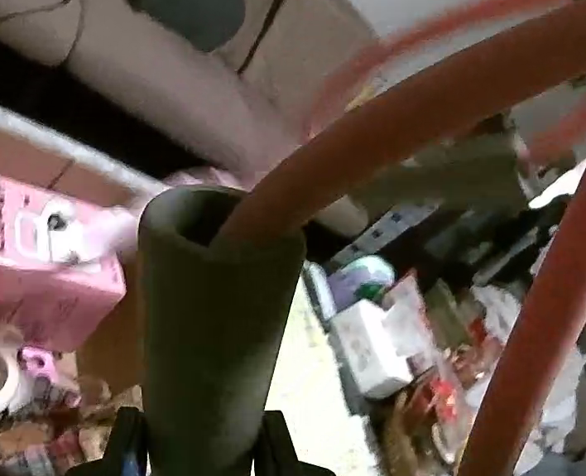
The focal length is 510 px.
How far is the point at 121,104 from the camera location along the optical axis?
116.7 cm

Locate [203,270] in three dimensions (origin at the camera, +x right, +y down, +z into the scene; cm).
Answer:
(-1.3, 0.5, 7.4)

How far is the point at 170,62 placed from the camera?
132.4 centimetres

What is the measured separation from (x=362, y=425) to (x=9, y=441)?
67.4cm

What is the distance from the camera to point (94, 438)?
1.011 feet

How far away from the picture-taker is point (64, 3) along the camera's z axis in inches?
40.92

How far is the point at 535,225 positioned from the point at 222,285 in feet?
12.535

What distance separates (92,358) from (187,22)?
1301 millimetres

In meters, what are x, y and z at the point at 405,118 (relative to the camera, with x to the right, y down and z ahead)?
(0.014, -0.014, 0.060)

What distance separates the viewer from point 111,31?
115.1 centimetres

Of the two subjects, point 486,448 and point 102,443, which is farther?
point 102,443

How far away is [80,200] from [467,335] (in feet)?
2.731

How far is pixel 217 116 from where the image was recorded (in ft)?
4.508

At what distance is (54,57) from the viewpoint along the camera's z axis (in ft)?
3.328

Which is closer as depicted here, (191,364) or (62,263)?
(191,364)

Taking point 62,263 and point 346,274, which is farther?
point 346,274

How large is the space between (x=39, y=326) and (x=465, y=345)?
2.593ft

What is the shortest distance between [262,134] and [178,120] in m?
0.375

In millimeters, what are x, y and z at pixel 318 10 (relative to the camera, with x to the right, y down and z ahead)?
(124, -865, 1820)

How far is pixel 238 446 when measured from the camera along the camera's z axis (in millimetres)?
98

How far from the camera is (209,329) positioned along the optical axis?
8.0 cm

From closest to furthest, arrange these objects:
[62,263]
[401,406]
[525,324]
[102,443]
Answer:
[525,324]
[102,443]
[62,263]
[401,406]

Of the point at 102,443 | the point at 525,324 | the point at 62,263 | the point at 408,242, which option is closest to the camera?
the point at 525,324
